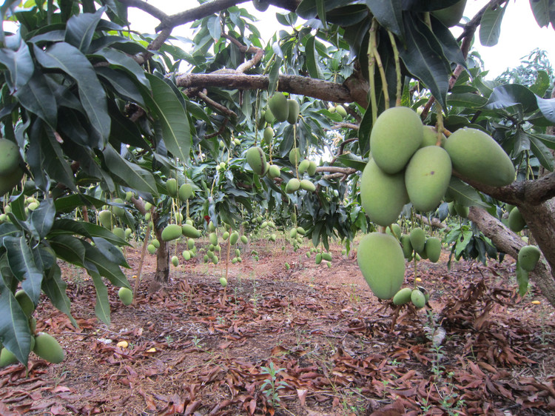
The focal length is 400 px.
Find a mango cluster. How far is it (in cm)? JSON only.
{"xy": [424, 164], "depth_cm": 52.7}
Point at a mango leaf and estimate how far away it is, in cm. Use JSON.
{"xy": [83, 81], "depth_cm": 65.9}
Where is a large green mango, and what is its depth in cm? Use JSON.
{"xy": [479, 158], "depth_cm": 53.4}
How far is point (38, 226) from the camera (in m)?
0.874
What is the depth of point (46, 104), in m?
0.675
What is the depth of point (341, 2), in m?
0.697
